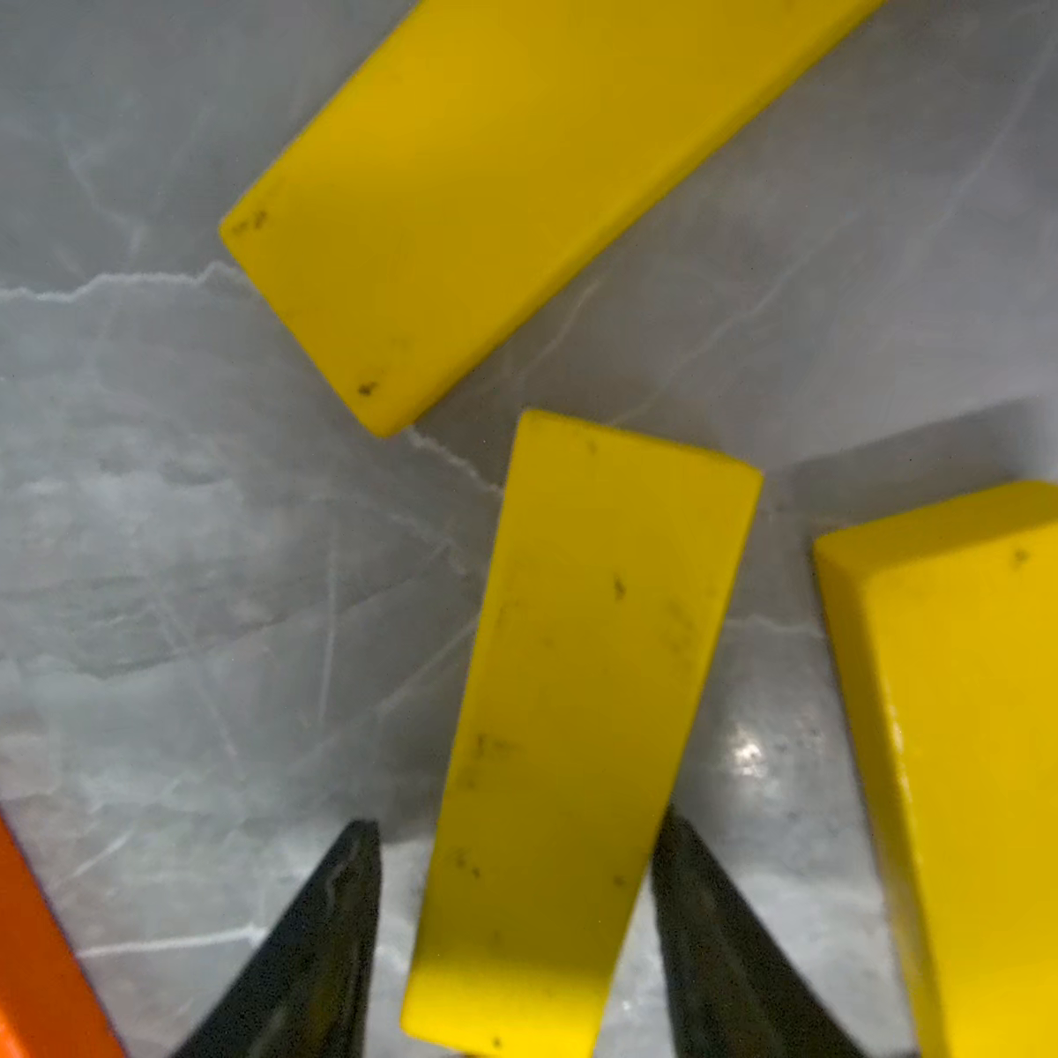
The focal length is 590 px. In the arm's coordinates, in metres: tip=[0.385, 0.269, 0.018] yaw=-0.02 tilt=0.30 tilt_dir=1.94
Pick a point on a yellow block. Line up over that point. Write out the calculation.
Yellow block: pixel (627, 512)
Where the gripper would land: (499, 854)
Offset right in the picture ≈ 0.017 m
Offset up in the picture ≈ 0.054 m
Picture right, in the arm's axes = (cos(yaw), sin(yaw)) = (cos(-0.02), sin(-0.02)) = (1.000, -0.020)
Picture up, in the arm's axes = (-sin(yaw), cos(yaw)) = (0.020, 1.000)
Move = offset right · picture right + offset up · picture up = 0.017 · (1.000, -0.020) + 0.054 · (0.020, 1.000) = (0.018, 0.054) m
New position = tip + move = (0.385, 0.269) + (0.018, 0.054) = (0.403, 0.323) m
Distance to move = √(0.018² + 0.054²) = 0.057 m
Lined up before the move (within 0.02 m)? 0.057 ≥ 0.02, so no
